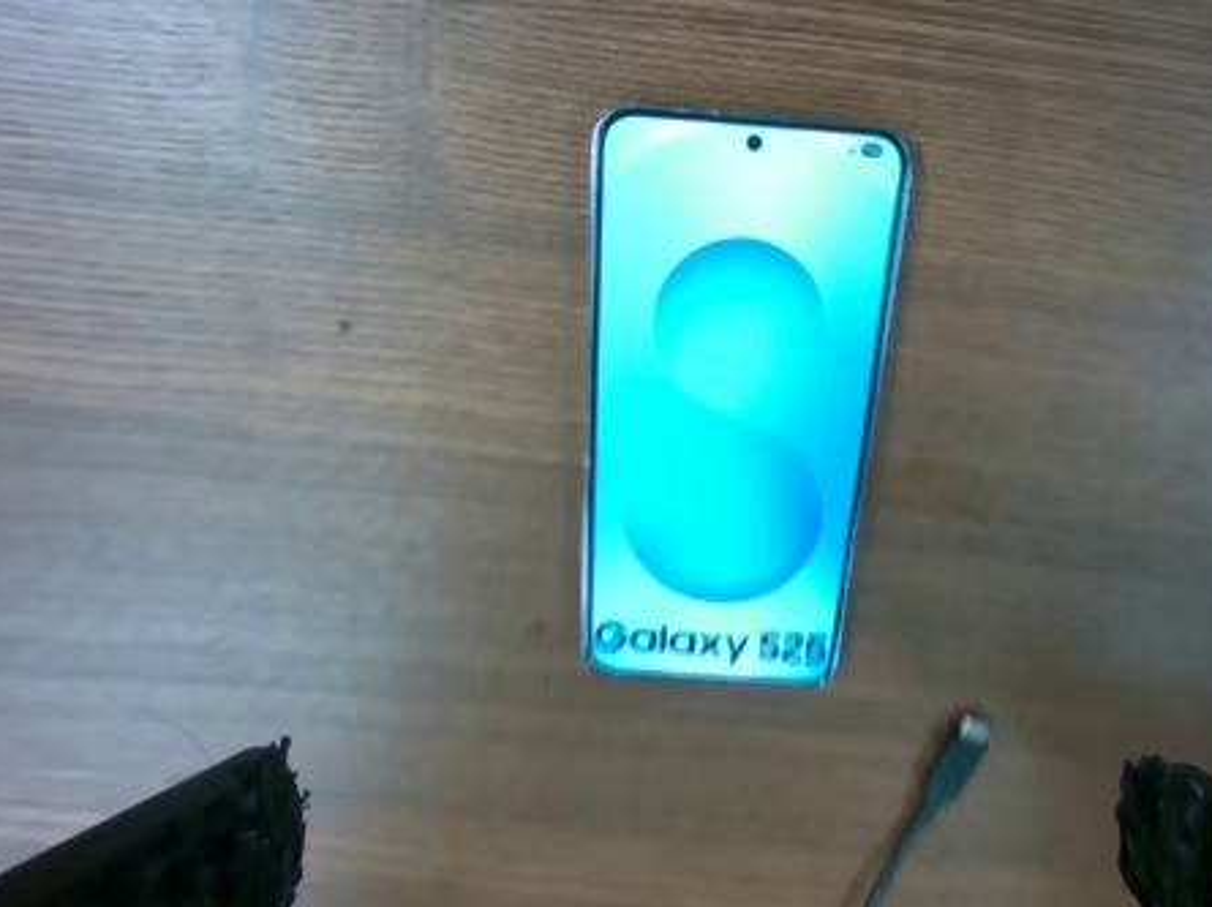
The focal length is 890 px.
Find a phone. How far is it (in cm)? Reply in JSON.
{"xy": [747, 205], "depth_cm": 19.8}
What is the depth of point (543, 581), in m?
0.24
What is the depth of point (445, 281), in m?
0.21
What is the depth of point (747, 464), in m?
0.22
